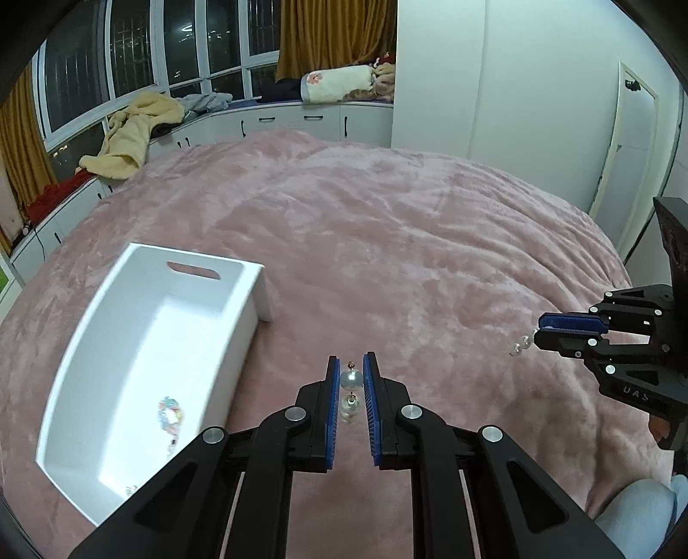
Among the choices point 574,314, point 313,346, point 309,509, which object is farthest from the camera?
point 313,346

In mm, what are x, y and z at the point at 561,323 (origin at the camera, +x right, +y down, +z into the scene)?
(164, 20, 152)

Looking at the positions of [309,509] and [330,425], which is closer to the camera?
[330,425]

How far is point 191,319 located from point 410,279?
0.992 ft

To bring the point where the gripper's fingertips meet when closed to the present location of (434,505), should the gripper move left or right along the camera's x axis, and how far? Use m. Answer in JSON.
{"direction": "right", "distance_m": 0.020}

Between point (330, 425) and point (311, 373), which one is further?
point (311, 373)

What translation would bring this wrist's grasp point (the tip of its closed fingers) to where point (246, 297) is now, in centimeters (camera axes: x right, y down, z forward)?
(-8.7, -3.4, 8.8)

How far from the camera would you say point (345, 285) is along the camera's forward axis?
350 millimetres

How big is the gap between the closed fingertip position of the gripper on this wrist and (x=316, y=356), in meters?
0.160

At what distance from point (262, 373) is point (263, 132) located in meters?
0.739

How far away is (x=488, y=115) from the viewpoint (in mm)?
892

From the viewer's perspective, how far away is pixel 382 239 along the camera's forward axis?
16.35 inches

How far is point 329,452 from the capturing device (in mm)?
69

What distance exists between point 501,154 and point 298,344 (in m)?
1.339

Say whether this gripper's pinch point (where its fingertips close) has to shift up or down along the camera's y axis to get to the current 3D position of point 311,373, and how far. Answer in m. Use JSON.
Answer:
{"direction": "down", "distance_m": 0.047}

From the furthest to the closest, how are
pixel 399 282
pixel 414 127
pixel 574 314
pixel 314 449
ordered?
pixel 414 127
pixel 399 282
pixel 574 314
pixel 314 449

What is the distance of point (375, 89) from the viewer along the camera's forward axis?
119.8 cm

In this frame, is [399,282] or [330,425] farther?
[399,282]

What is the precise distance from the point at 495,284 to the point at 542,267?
12.7 cm

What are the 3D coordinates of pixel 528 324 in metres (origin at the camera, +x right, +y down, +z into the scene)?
(0.250, 0.038, 0.300)

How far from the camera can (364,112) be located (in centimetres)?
130.6

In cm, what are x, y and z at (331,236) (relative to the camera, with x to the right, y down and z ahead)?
(-2.5, -9.5, 41.4)

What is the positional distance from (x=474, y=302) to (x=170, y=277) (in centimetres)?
40.0

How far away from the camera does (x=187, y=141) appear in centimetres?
141.3

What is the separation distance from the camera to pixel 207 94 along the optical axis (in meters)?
1.377

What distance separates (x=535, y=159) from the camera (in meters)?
0.949

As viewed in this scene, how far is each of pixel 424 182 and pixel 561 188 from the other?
112.3cm
